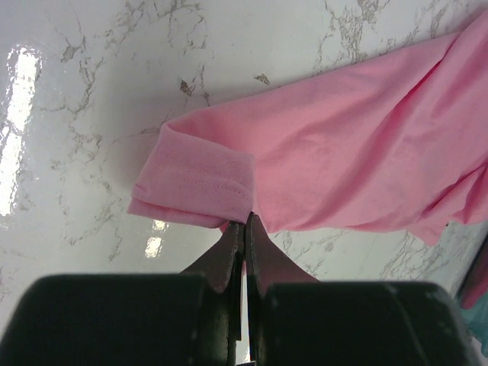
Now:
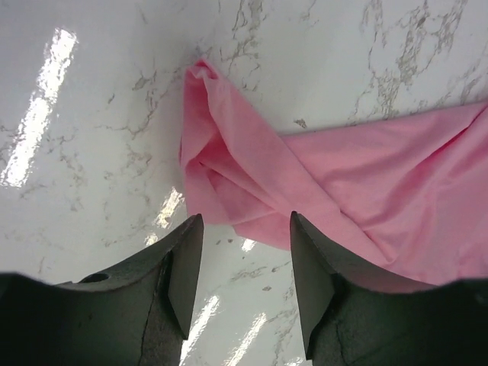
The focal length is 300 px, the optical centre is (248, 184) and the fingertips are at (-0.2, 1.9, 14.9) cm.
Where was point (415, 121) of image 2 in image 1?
[385, 61]
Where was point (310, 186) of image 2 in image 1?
[282, 147]
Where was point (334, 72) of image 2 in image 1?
[288, 16]
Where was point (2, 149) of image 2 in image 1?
out of view
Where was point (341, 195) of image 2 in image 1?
[318, 150]
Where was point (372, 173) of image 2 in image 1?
[348, 121]
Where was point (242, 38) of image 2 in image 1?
out of view
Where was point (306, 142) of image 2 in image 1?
[271, 100]
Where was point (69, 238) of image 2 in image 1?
[26, 241]
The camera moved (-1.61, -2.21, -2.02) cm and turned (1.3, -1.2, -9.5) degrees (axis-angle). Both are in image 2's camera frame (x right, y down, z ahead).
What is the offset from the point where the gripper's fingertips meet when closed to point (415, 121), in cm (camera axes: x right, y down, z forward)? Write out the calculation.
In image 1: (385, 61)
Lens distortion: small
Corrected for the turn = (385, 61) rotated by (-1.3, 1.2, 9.5) degrees = (409, 92)
Parallax in y = 92 - 121 = -29 px
Pixels from centre = 92 - 184 = -92 px
Depth = (focal length * move down - pixels from centre * move ahead) / parallax = (300 * (-2.21) - (-92) * (-2.02)) / (-29) = (-663 - 185.84) / (-29) = -848.84 / (-29) = 29.3 cm
Right of the camera ~ 16.5 cm
Down from the camera ~ -6.2 cm
Offset = (right, down, depth) - fingertips = (16.5, -6.2, 29.3) - (-0.2, 1.9, 14.9) = (16.7, -8.1, 14.4) cm
Would closing now pinch that exact spot? no
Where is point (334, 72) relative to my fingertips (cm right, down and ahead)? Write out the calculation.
In image 1: (288, 16)
Lens distortion: small
Corrected for the turn = (288, 16) rotated by (-1.3, 1.2, 9.5) degrees = (320, 33)
Parallax in y = 33 - 72 = -39 px
Pixels from centre = 33 - 184 = -151 px
Depth = (focal length * move down - pixels from centre * move ahead) / parallax = (300 * (-2.21) - (-151) * (-2.02)) / (-39) = (-663 - 305.02) / (-39) = -968.02 / (-39) = 24.8 cm
Right of the camera ~ 7.2 cm
Down from the camera ~ -9.4 cm
Offset = (right, down, depth) - fingertips = (7.2, -9.4, 24.8) - (-0.2, 1.9, 14.9) = (7.4, -11.3, 9.9) cm
Would closing now pinch that exact spot? no
